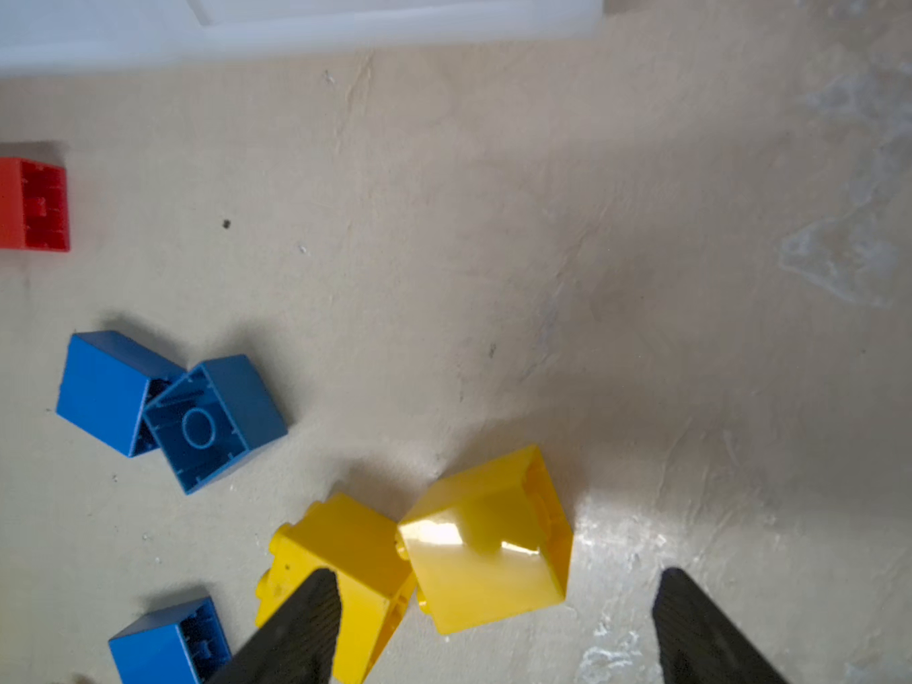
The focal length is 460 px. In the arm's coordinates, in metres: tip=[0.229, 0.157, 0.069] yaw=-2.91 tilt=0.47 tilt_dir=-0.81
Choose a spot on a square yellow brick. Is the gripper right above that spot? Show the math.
Square yellow brick: pixel (485, 534)
Where the gripper would land: (517, 539)
Gap right in the image ≈ -0.008 m
Gap up in the image ≈ 0.001 m
Image right, in the arm's axes = (cos(yaw), sin(yaw)) = (cos(-2.91), sin(-2.91)) = (-0.973, -0.230)
Image up, in the arm's axes = (-sin(yaw), cos(yaw)) = (0.230, -0.973)
Move = gap right * image right + gap up * image up = -0.008 * (-0.973, -0.230) + 0.001 * (0.230, -0.973) = (0.008, 0.001) m
Target = tip + move = (0.229, 0.157) + (0.008, 0.001) = (0.237, 0.158) m
Distance to move = sqrt(0.008^2 + 0.001^2) = 0.008 m
Lined up (within 0.02 m)? 0.008 < 0.02, so yes
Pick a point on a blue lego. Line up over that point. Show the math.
Blue lego: pixel (117, 374)
Where the gripper would land: (517, 539)
Gap right in the image ≈ -0.151 m
Gap up in the image ≈ 0.036 m
Image right, in the arm's axes = (cos(yaw), sin(yaw)) = (cos(-2.91), sin(-2.91)) = (-0.973, -0.230)
Image up, in the arm's axes = (-sin(yaw), cos(yaw)) = (0.230, -0.973)
Move = gap right * image right + gap up * image up = -0.151 * (-0.973, -0.230) + 0.036 * (0.230, -0.973) = (0.155, 0.000) m
Target = tip + move = (0.229, 0.157) + (0.155, 0.000) = (0.384, 0.157) m
Distance to move = sqrt(0.155^2 + 0.000^2) = 0.155 m
Already lined up (within 0.02 m)? 0.155 >= 0.02, so no
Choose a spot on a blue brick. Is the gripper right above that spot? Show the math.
Blue brick: pixel (171, 652)
Where the gripper would land: (517, 539)
Gap right in the image ≈ -0.137 m
Gap up in the image ≈ -0.064 m
Image right, in the arm's axes = (cos(yaw), sin(yaw)) = (cos(-2.91), sin(-2.91)) = (-0.973, -0.230)
Image up, in the arm's axes = (-sin(yaw), cos(yaw)) = (0.230, -0.973)
Move = gap right * image right + gap up * image up = -0.137 * (-0.973, -0.230) + (-0.064) * (0.230, -0.973) = (0.119, 0.094) m
Target = tip + move = (0.229, 0.157) + (0.119, 0.094) = (0.348, 0.251) m
Distance to move = sqrt(0.119^2 + 0.094^2) = 0.152 m
Lined up (within 0.02 m)? 0.152 >= 0.02, so no
